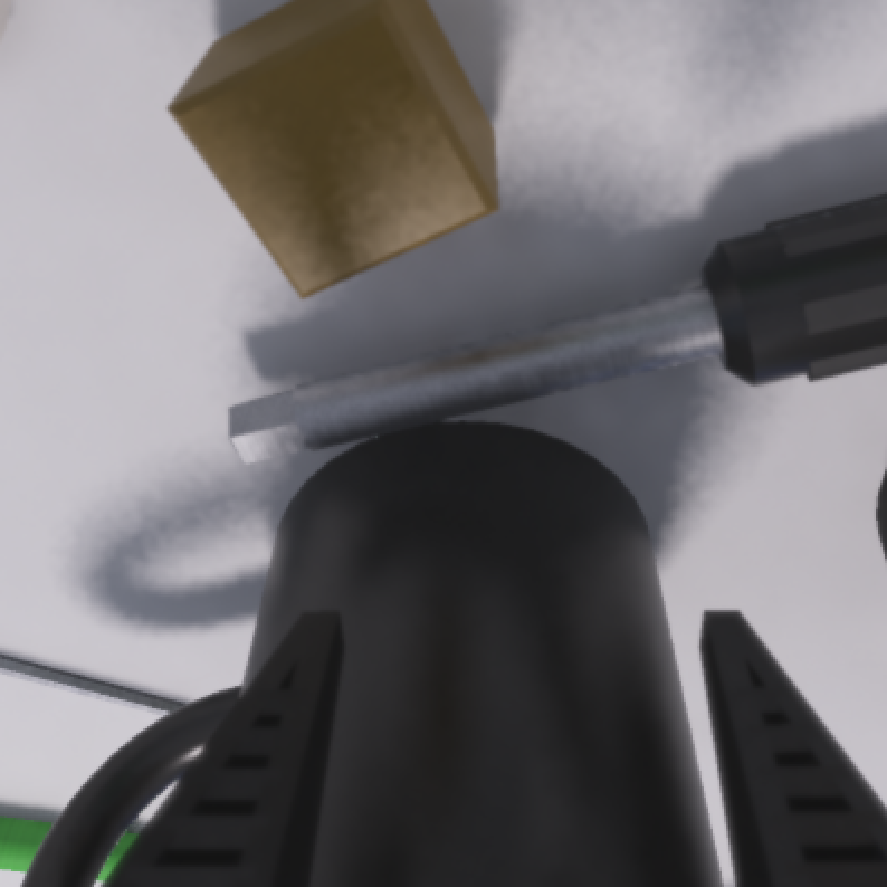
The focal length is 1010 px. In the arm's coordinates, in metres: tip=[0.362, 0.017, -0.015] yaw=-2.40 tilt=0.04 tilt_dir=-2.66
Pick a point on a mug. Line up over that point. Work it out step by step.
Mug: at (459, 684)
Spot straight below the gripper: (508, 386)
Gap right in the picture ≈ -0.007 m
Gap up in the picture ≈ -0.017 m
Picture right, in the arm's axes = (cos(yaw), sin(yaw)) = (cos(-2.40), sin(-2.40)) = (-0.737, -0.675)
Picture up, in the arm's axes = (-sin(yaw), cos(yaw)) = (0.675, -0.737)
Move = gap right × picture right + gap up × picture up = -0.007 × (-0.737, -0.675) + (-0.017) × (0.675, -0.737) = (-0.006, 0.017) m
Goal = tip + move = (0.362, 0.017) + (-0.006, 0.017) = (0.356, 0.034) m
Distance to move = √((-0.006)² + 0.017²) = 0.018 m
Lined up already (within 0.02 m)? 0.018 < 0.02, so yes
